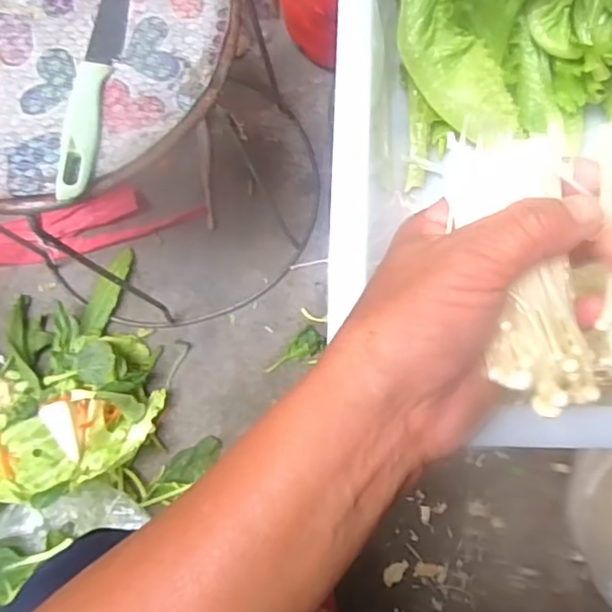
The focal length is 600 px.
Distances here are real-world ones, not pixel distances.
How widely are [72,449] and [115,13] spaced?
0.464 m

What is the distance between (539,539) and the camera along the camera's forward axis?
0.739m

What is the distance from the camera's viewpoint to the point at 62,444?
70.1 cm

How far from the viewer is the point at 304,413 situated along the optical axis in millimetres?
218

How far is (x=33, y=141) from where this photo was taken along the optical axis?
1.578ft

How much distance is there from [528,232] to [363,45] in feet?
0.539

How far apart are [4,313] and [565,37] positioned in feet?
2.476

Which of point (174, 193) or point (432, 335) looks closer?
point (432, 335)

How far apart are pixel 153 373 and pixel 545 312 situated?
1.973ft

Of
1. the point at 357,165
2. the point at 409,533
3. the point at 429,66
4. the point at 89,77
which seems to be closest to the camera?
the point at 357,165

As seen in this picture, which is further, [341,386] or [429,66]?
[429,66]

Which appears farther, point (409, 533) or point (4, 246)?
point (4, 246)

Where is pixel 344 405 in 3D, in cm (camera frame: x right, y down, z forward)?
(1.4, 3.5, 21.3)

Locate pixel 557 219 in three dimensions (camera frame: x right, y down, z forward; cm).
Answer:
(8.7, -3.0, 20.1)

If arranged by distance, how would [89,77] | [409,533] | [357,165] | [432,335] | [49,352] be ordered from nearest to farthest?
[432,335] → [357,165] → [89,77] → [409,533] → [49,352]

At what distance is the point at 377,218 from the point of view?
30.1cm

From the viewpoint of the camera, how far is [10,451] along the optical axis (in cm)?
71.2

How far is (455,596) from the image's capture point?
65.6 cm

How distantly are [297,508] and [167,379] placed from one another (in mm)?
565

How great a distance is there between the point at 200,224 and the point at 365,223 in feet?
1.776

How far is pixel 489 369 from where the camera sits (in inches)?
9.08

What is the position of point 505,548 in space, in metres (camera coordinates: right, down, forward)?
(0.266, 0.321, 0.787)

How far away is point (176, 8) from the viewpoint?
48.4 centimetres
